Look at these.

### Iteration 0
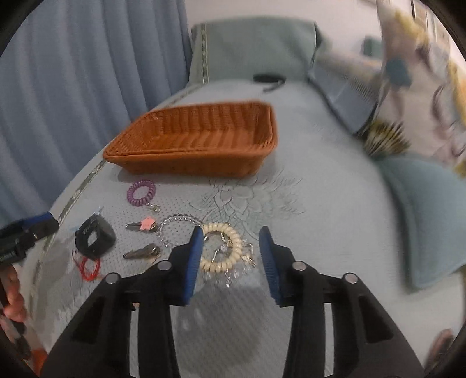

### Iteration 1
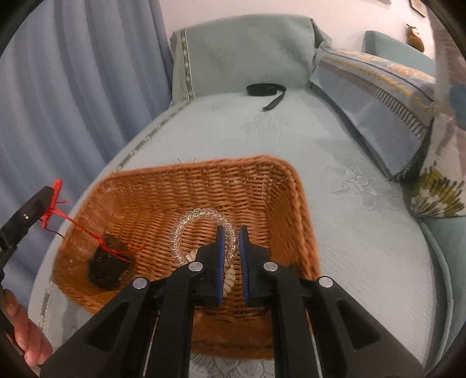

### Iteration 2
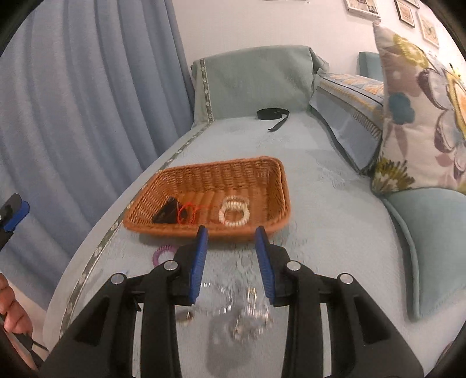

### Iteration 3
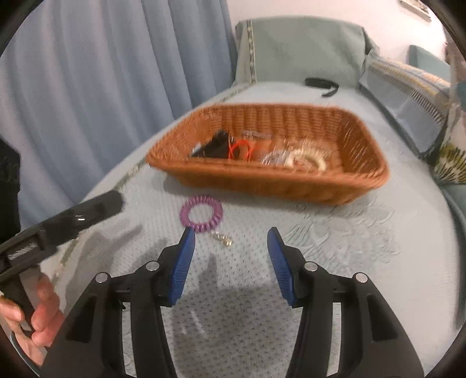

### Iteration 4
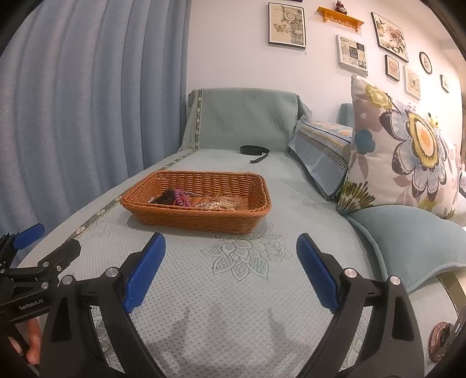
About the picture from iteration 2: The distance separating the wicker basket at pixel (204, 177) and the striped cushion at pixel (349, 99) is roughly 55 cm.
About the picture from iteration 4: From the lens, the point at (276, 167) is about 80 cm away.
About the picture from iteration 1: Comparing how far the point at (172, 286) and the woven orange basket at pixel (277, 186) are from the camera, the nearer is the point at (172, 286).
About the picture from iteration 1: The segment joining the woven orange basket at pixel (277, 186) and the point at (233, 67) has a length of 84 cm.
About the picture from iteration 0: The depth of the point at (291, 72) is 85 cm.
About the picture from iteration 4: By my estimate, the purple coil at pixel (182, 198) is 36 cm from the camera.
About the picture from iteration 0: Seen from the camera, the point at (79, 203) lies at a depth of 28 cm.
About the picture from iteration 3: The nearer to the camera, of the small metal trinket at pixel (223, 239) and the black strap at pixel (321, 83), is the small metal trinket.
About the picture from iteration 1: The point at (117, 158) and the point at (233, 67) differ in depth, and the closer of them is the point at (117, 158).
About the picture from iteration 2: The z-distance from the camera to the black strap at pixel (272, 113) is 91 cm.
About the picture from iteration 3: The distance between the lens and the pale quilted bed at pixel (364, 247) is 14 cm.
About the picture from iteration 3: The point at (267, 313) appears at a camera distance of 12 cm.
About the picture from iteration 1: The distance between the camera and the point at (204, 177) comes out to 22 cm.
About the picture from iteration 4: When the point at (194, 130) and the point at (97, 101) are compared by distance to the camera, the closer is the point at (97, 101).
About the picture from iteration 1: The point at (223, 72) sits 79 cm from the camera.
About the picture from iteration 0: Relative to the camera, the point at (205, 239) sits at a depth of 20 cm.
